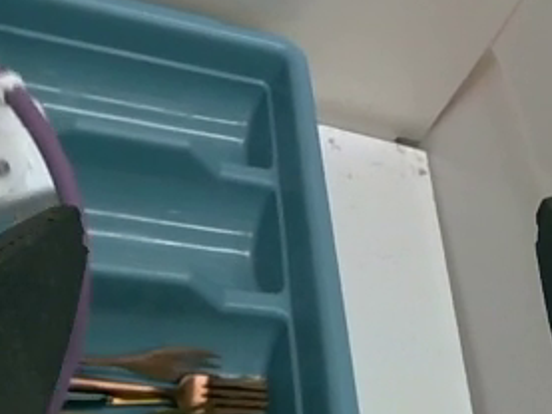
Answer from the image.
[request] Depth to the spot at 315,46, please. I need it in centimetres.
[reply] Somewhere near 73.5 centimetres.
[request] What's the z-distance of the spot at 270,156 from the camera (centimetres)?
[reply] 66.8 centimetres from the camera.
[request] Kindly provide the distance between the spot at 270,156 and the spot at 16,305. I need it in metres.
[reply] Approximately 0.549 metres.
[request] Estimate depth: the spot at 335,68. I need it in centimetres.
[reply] The spot at 335,68 sits about 75.7 centimetres away.
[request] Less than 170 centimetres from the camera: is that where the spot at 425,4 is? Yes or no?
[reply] Yes.
